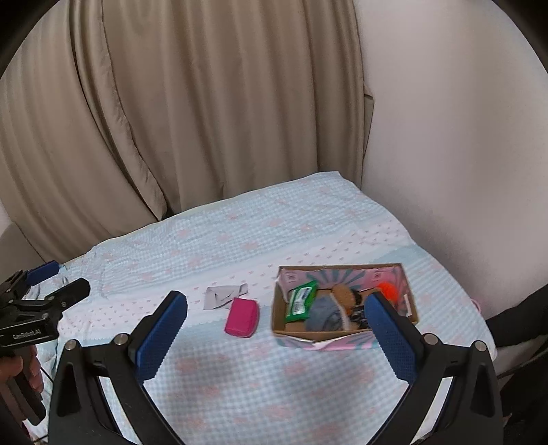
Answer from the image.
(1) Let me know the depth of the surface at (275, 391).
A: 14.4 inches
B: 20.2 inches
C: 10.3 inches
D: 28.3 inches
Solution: A: 14.4 inches
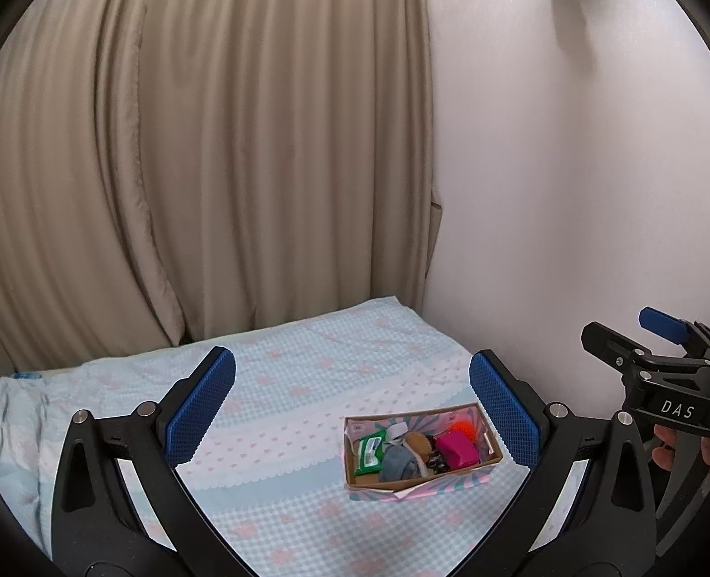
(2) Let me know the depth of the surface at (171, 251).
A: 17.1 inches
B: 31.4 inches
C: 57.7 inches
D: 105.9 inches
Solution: B: 31.4 inches
